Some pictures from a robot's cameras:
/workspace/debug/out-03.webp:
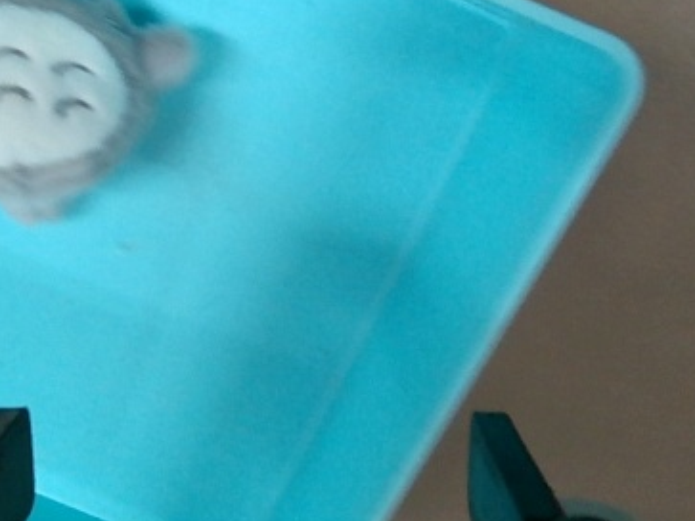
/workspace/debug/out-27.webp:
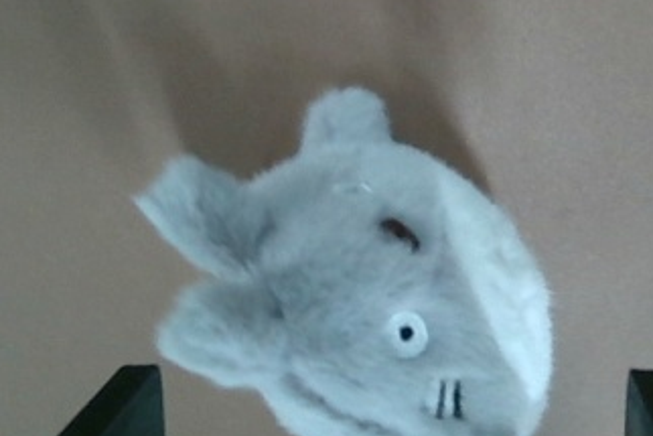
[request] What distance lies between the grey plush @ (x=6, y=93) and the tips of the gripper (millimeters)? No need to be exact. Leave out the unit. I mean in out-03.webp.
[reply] 139
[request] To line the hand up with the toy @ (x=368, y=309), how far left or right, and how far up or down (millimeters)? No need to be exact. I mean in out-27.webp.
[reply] left: 6; up: 19
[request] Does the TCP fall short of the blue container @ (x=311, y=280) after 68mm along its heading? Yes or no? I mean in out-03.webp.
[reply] Yes.
